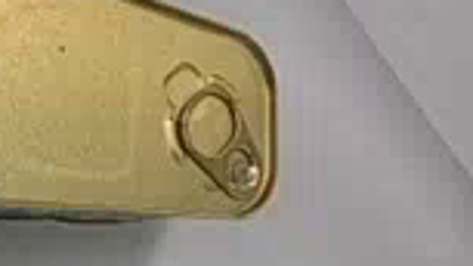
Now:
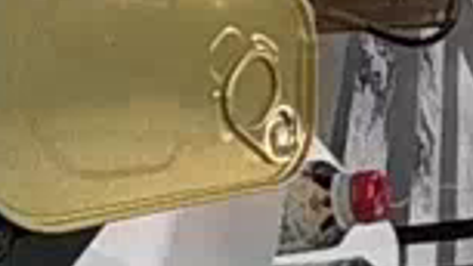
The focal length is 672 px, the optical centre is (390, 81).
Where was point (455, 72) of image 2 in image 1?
out of view
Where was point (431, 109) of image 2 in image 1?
out of view
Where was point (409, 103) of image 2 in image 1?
out of view
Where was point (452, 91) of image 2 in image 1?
out of view
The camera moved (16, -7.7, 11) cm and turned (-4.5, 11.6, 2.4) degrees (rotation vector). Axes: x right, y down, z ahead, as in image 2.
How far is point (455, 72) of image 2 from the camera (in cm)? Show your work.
In image 1: out of view, so can't triangulate
Estimated depth ~ 453.2 cm
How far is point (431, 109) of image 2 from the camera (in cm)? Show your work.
In image 1: out of view, so can't triangulate
Estimated depth ~ 387.3 cm
